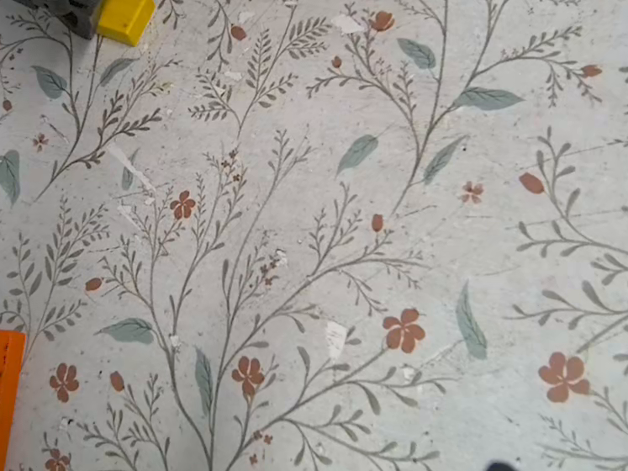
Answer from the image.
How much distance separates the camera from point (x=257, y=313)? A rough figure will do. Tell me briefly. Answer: In this image, the depth of point (x=257, y=313) is roughly 11 in.
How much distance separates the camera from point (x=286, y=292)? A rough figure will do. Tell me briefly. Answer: In this image, the depth of point (x=286, y=292) is roughly 11 in.
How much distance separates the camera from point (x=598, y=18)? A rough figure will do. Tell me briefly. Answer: In this image, the depth of point (x=598, y=18) is roughly 12 in.
